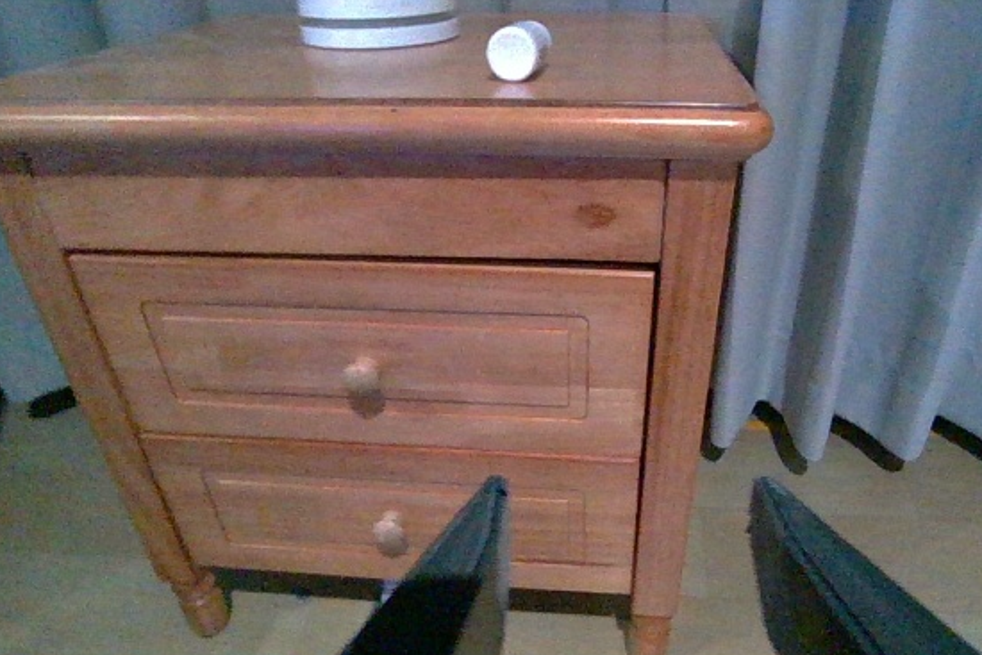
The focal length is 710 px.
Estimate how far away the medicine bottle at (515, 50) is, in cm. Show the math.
Actual size ≈ 3.5 cm
Edges: (486, 50), (545, 50)
Apparent size = 545 − 486 = 59 px
Depth = focal length × actual size ÷ apparent size = 710 × 3.5 ÷ 59 = 42.1 cm
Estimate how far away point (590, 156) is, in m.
0.387
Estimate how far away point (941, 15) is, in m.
0.641
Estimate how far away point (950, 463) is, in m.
0.916
